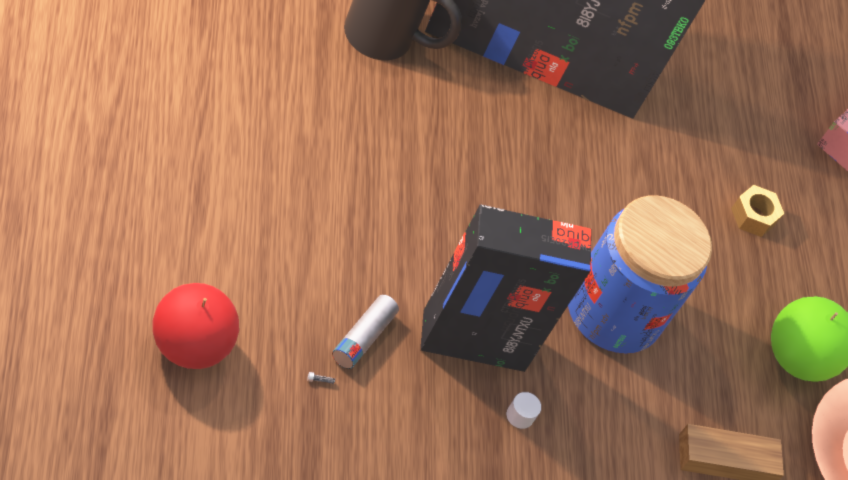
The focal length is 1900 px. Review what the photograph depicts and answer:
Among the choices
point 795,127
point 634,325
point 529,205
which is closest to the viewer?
point 634,325

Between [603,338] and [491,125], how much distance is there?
0.239 meters

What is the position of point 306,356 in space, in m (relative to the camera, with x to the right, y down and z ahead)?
(-0.096, 0.095, 1.549)

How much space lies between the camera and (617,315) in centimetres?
158.6

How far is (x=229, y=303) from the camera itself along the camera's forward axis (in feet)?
4.896

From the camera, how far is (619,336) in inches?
63.25

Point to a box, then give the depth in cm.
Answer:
(505, 288), 149.5 cm

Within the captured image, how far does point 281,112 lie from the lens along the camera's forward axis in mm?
1676

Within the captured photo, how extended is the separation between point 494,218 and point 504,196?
22.7 cm

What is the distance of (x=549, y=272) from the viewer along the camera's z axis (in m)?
1.472

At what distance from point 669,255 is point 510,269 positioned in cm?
15.2

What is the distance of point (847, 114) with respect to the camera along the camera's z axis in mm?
1808

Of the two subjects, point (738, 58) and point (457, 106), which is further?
point (738, 58)

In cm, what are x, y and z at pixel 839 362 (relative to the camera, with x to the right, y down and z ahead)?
(35.6, 10.5, 163.0)

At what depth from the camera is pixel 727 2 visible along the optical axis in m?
1.901

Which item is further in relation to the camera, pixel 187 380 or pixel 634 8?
pixel 634 8

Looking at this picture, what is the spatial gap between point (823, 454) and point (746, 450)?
7.5 cm

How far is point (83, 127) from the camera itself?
1.611m

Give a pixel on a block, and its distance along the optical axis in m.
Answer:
(730,454), 1.586 m
